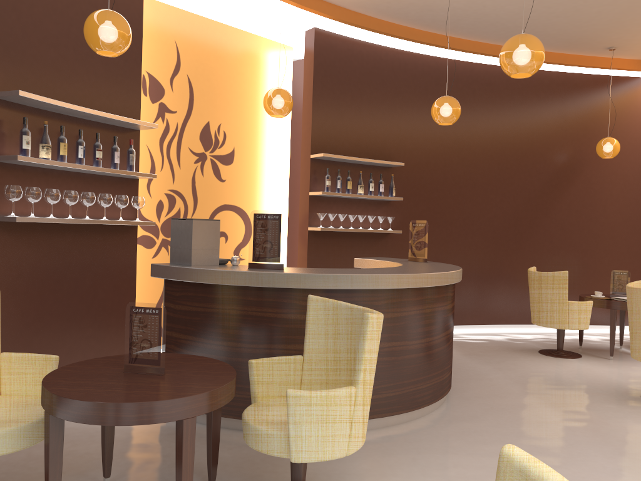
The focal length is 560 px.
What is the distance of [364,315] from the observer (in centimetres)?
255

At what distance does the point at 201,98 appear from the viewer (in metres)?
6.43

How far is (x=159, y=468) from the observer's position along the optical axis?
3172 mm

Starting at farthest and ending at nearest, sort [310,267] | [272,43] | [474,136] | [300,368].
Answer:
[474,136] → [272,43] → [310,267] → [300,368]

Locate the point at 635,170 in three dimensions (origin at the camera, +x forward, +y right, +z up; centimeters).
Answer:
(825, 467, 104)

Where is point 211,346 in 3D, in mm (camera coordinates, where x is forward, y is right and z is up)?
(3815, -746, -729)

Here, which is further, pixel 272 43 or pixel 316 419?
pixel 272 43

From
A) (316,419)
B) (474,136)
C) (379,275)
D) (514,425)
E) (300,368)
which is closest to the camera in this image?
(316,419)

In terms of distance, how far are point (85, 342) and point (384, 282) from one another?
2651 millimetres

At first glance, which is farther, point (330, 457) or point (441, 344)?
point (441, 344)

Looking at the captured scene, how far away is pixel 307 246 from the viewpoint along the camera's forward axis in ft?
21.9

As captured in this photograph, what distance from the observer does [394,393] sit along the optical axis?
3934mm

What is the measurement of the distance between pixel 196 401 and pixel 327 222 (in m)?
4.63

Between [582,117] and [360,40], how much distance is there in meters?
3.60

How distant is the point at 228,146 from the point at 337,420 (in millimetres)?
4799

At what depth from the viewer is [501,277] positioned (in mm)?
7993

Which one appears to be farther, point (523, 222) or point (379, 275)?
point (523, 222)

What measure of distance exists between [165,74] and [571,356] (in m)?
5.63

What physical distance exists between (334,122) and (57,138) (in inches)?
136

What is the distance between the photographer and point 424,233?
5.48 metres

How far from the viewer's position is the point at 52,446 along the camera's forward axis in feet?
7.66

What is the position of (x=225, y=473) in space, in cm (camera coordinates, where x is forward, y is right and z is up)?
(313, -54, -131)

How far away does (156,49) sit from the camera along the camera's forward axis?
6.02 metres
